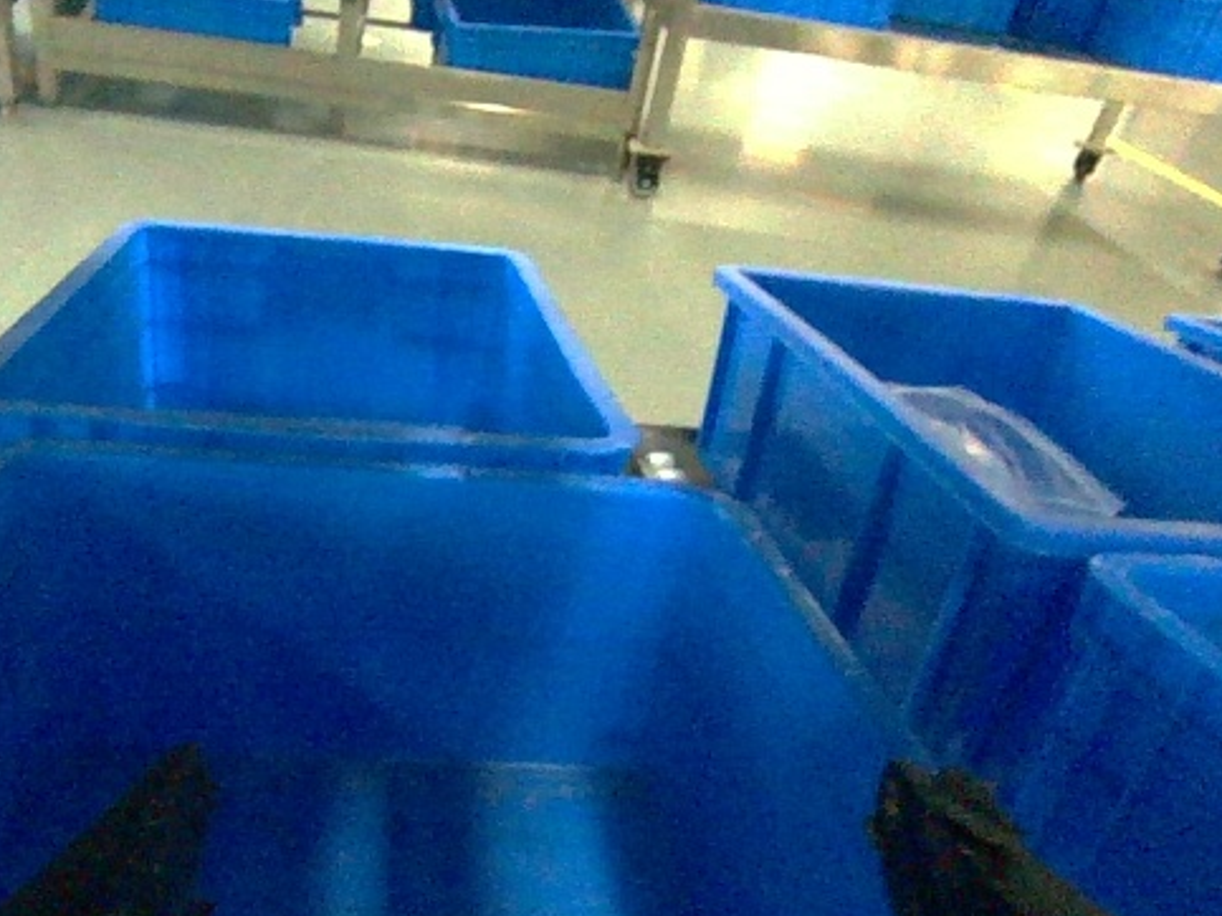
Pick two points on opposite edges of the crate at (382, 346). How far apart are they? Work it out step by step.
Real size: about 31.8 cm
Edges: (8, 332), (585, 355)
Size in pixels = sqrt((585 - 8)^2 + (355 - 332)^2) = 577 px
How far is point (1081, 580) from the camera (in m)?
0.47
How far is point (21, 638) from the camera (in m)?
0.42
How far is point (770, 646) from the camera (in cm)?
38.1
